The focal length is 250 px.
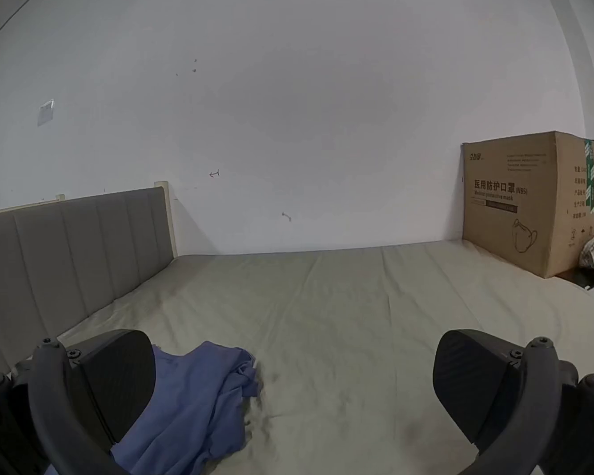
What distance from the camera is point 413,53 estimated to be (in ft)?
3.08

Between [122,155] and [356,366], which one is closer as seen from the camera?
[356,366]

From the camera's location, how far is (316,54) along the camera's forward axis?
3.178 ft

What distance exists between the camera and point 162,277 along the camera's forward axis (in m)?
0.91

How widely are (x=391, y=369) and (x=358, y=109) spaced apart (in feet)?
3.44

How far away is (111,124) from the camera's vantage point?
1.06 meters

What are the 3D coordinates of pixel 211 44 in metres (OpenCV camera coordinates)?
(-0.430, -0.951, 0.956)

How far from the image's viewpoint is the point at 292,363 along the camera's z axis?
1.519 feet

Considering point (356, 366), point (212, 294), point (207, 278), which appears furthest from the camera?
point (207, 278)

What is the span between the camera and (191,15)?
901 millimetres

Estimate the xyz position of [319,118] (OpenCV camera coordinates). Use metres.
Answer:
(0.102, -0.539, 1.055)

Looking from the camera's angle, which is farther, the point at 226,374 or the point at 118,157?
the point at 118,157

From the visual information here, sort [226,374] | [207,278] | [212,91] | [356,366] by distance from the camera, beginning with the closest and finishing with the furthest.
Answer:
[226,374], [356,366], [207,278], [212,91]

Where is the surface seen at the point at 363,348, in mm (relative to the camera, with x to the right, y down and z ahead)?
(139, 235, 489)

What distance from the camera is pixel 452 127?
1.03 m

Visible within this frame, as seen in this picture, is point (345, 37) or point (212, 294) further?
point (345, 37)

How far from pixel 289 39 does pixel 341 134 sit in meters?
0.54

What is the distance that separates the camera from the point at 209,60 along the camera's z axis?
980 mm

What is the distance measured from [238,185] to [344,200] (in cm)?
49.9

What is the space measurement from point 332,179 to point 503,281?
2.706ft

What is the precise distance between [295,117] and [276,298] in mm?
796

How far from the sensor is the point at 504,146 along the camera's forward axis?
0.75m

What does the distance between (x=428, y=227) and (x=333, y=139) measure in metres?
0.65
